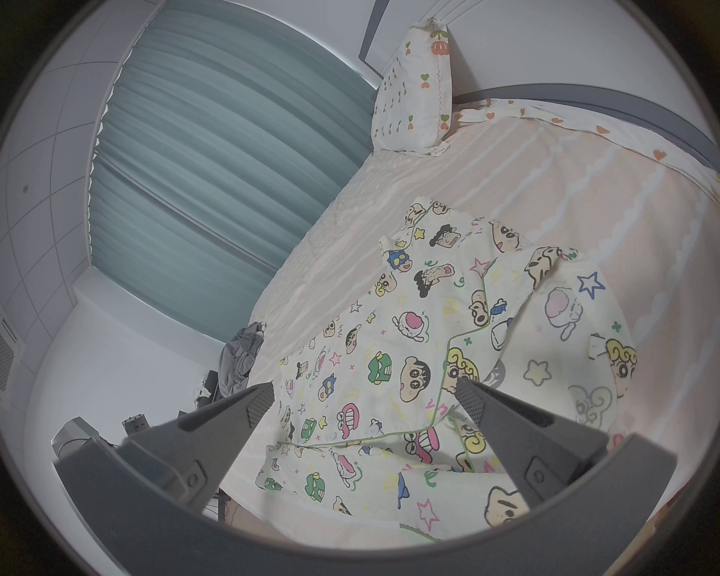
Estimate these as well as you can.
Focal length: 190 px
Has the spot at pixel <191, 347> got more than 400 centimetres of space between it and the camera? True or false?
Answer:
False.
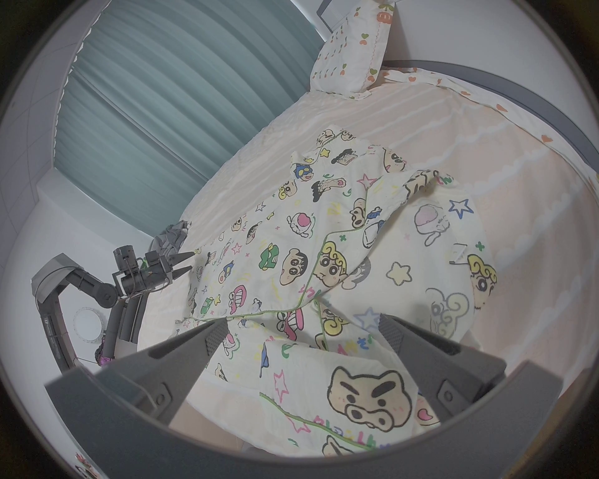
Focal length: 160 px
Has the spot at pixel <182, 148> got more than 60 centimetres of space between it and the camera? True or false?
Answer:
True.
